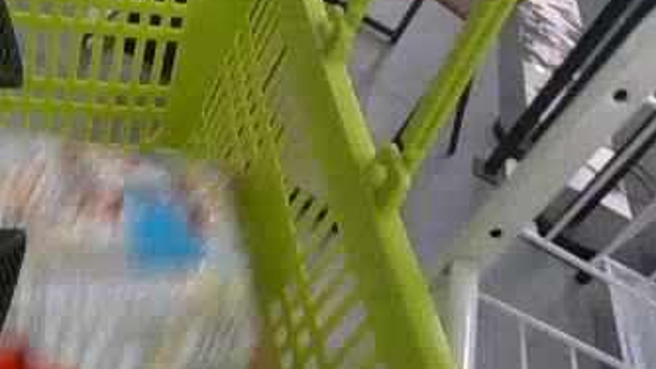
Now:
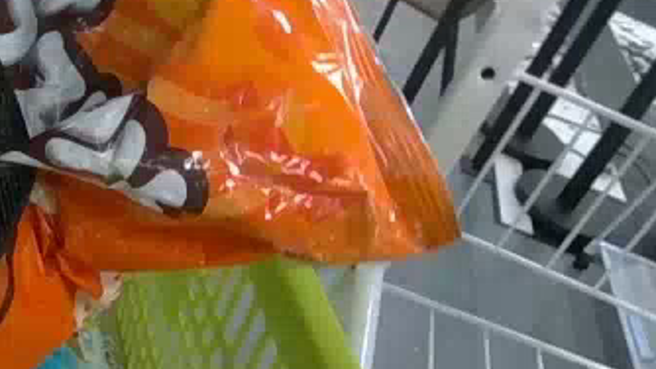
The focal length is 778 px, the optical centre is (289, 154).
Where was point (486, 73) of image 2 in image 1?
[618, 95]
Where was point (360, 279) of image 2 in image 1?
[456, 286]
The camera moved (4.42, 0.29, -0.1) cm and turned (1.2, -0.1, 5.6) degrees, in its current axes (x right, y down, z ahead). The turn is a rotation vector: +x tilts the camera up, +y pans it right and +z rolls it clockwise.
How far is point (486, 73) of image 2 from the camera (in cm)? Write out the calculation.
In image 1: (618, 95)
Lens distortion: small
Corrected for the turn = (618, 95) rotated by (-1.2, 0.1, -5.6) degrees = (612, 79)
Shift in x = 612 − 486 = 126 px
Pixels from centre = 612 − 289 = 323 px
Depth = (focal length × move right − pixels from centre × move ahead) ÷ shift = (778 × 4.42 − 323 × (-0.1)) ÷ 126 = (3438.76 − (-32.3)) ÷ 126 = 3471.06 ÷ 126 = 27.5 cm
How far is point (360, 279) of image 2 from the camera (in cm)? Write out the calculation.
In image 1: (456, 286)
Lens distortion: small
Corrected for the turn = (456, 286) rotated by (-1.2, 0.1, -5.6) degrees = (471, 286)
Shift in x = 471 − 360 = 111 px
Pixels from centre = 471 − 289 = 182 px
Depth = (focal length × move right − pixels from centre × move ahead) ÷ shift = (778 × 4.42 − 182 × (-0.1)) ÷ 111 = (3438.76 − (-18.2)) ÷ 111 = 3456.96 ÷ 111 = 31.1 cm
